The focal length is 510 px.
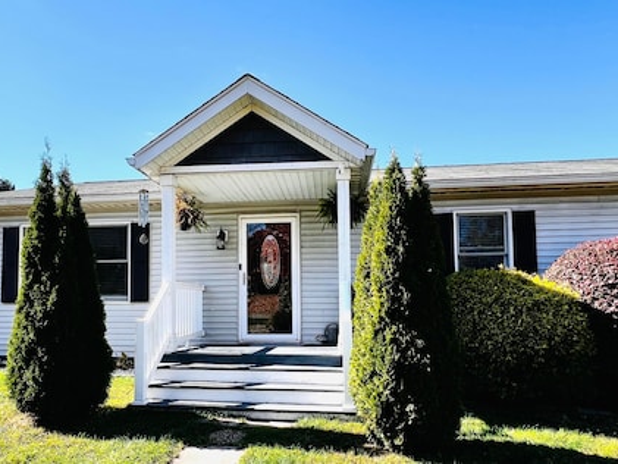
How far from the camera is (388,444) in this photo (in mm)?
4209

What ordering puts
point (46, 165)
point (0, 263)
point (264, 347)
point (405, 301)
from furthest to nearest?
1. point (0, 263)
2. point (264, 347)
3. point (46, 165)
4. point (405, 301)

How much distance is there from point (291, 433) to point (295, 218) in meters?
4.05

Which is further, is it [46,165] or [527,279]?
[527,279]

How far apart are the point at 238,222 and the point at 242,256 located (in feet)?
1.81

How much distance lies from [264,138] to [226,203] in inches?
94.4

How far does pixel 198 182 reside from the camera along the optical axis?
260 inches

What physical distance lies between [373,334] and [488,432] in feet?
5.36

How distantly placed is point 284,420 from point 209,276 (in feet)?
11.6

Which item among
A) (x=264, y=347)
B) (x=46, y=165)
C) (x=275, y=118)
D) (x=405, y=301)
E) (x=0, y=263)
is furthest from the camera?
(x=0, y=263)

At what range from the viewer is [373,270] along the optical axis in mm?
4410

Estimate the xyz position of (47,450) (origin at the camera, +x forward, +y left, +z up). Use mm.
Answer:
(4153, 2186, -1823)

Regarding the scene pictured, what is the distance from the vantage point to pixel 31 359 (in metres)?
4.75

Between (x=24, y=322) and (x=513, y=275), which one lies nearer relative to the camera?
(x=24, y=322)

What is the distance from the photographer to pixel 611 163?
9.55m

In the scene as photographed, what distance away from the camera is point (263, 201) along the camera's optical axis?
814cm

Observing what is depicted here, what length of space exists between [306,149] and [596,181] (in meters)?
4.44

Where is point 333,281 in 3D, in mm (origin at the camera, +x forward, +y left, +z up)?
(8126, -386, -776)

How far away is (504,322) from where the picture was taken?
573cm

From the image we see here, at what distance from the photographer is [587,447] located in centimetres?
459

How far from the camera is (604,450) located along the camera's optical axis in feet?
14.9

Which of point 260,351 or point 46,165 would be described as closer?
point 46,165

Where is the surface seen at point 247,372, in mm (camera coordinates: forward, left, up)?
(5799, 707, -1597)
